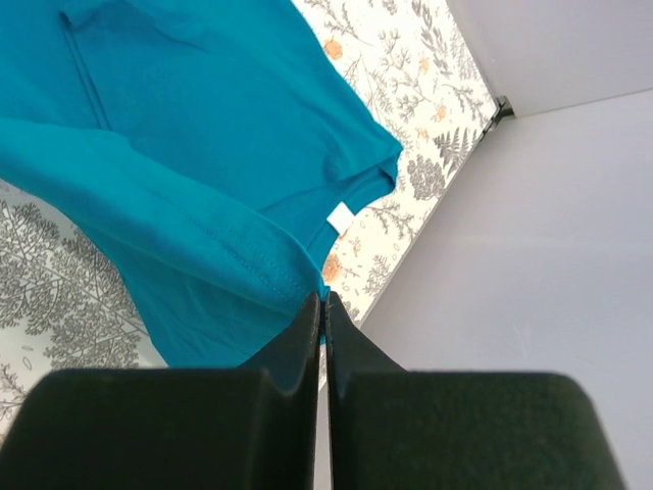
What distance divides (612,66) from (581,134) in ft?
0.26

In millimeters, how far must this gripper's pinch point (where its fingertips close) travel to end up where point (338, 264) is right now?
249

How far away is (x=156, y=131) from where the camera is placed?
0.28m

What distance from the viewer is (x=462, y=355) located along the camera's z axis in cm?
35.8

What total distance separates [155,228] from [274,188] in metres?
0.15

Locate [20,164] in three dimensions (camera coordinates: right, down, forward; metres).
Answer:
(-0.158, -0.044, 0.204)

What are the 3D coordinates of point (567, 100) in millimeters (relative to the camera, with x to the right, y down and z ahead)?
(311, -192, 511)

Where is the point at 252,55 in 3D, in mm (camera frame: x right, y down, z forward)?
(-61, -159, 327)

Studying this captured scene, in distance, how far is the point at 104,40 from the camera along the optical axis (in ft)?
0.86

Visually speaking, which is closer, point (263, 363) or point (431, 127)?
point (263, 363)

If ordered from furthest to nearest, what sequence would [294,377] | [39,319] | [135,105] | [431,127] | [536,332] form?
1. [431,127]
2. [536,332]
3. [135,105]
4. [39,319]
5. [294,377]

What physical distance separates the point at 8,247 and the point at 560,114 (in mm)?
595

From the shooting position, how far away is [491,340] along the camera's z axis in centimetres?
35.1

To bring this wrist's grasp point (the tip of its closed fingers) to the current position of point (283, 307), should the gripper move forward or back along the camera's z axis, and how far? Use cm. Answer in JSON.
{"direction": "forward", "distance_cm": 2.8}

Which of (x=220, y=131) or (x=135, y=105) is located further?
(x=220, y=131)

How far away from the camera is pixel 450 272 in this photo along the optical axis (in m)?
0.44

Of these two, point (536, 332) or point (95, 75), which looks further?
point (536, 332)

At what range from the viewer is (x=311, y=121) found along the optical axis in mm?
363

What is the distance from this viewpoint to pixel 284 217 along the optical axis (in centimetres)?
35.4

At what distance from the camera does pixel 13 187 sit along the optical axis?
0.24 metres

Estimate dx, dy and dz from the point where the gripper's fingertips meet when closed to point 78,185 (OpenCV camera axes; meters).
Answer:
(-0.129, -0.053, 0.058)

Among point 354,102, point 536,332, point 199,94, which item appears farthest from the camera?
point 354,102

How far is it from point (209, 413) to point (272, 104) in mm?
339

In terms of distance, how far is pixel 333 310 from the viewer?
0.403 ft

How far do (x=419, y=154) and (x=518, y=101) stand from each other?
0.21 m

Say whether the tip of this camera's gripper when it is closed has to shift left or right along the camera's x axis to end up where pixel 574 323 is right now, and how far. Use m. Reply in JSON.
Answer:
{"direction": "right", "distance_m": 0.199}

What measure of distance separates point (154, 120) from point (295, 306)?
194 mm
